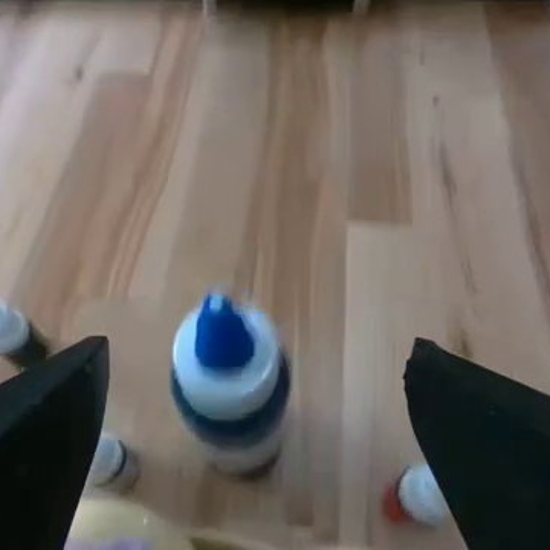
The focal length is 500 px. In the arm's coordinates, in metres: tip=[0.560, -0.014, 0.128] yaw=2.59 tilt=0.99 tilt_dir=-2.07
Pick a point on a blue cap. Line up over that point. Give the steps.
Blue cap: at (225, 341)
Spot straight below the gripper: (267, 405)
Offset right in the picture ~ -0.009 m
Offset up in the picture ~ 0.007 m
Picture right, in the arm's axes = (cos(yaw), sin(yaw)) = (cos(2.59), sin(2.59)) = (-0.852, 0.524)
Picture up, in the arm's axes = (-sin(yaw), cos(yaw)) = (-0.524, -0.852)
Move = offset right * picture right + offset up * picture up = -0.009 * (-0.852, 0.524) + 0.007 * (-0.524, -0.852) = (0.004, -0.011) m
Target = tip + move = (0.560, -0.014) + (0.004, -0.011) = (0.564, -0.025) m
Length of the move = sqrt(0.004**2 + (-0.011)**2) = 0.012 m
Lined up before the move (within 0.02 m)? 0.012 < 0.02, so yes
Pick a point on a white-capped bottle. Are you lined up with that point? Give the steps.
White-capped bottle: at (232, 376)
Spot straight below the gripper: (267, 405)
Offset right in the picture ~ -0.008 m
Offset up in the picture ~ 0.003 m
Picture right, in the arm's axes = (cos(yaw), sin(yaw)) = (cos(2.59), sin(2.59)) = (-0.852, 0.524)
Picture up, in the arm's axes = (-sin(yaw), cos(yaw)) = (-0.524, -0.852)
Move = offset right * picture right + offset up * picture up = -0.008 * (-0.852, 0.524) + 0.003 * (-0.524, -0.852) = (0.005, -0.007) m
Target = tip + move = (0.560, -0.014) + (0.005, -0.007) = (0.565, -0.021) m
Length of the move = sqrt(0.005**2 + (-0.007)**2) = 0.009 m
Lined up (within 0.02 m)? 0.009 < 0.02, so yes
